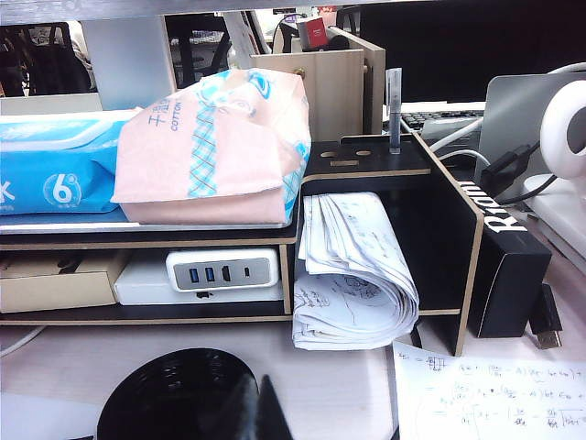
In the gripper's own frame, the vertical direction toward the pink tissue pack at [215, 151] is down.
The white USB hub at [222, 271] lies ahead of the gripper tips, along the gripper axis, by 17.1 centimetres.
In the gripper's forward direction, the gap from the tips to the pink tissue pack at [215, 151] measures 18.4 centimetres.
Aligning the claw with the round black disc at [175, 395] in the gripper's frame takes 8.2 centimetres left and 18.3 centimetres down.
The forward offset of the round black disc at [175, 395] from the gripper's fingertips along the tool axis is 12.6 centimetres.
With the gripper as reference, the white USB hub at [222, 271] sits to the left.
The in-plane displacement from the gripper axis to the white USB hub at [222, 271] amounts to 4.9 centimetres left and 10.6 centimetres down.
